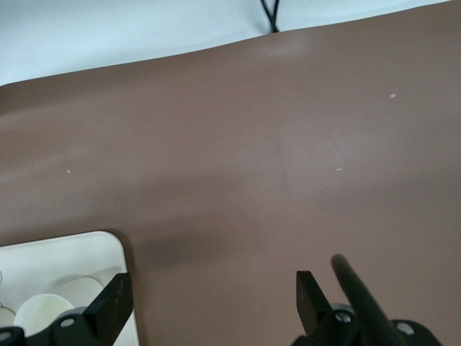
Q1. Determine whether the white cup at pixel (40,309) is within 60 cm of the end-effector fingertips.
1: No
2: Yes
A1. 2: Yes

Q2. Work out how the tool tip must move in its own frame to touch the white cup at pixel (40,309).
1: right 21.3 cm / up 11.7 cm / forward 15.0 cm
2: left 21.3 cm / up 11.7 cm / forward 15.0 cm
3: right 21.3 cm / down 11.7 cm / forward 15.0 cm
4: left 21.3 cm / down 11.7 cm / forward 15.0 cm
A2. 4: left 21.3 cm / down 11.7 cm / forward 15.0 cm

